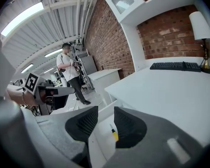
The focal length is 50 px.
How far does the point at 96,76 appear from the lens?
1038 millimetres

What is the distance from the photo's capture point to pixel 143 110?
0.141 metres

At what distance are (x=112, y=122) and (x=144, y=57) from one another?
728 mm

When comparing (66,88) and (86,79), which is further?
(86,79)

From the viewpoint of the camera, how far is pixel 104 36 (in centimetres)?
102.6

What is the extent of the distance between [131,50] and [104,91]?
0.800m

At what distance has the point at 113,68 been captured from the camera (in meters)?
1.301

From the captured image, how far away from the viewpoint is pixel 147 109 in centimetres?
13.7

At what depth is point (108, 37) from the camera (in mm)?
959

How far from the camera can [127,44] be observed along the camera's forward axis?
701mm

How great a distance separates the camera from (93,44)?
5.593ft

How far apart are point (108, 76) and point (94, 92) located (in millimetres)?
1271

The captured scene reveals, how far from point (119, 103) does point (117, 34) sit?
1076 millimetres

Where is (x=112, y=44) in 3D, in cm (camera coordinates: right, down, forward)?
(15.2, -80.3, 97.1)

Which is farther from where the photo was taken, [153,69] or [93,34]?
[93,34]

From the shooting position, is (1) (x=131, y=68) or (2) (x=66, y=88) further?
(1) (x=131, y=68)

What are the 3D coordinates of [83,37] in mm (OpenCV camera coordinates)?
(-1189, -2485, 2293)
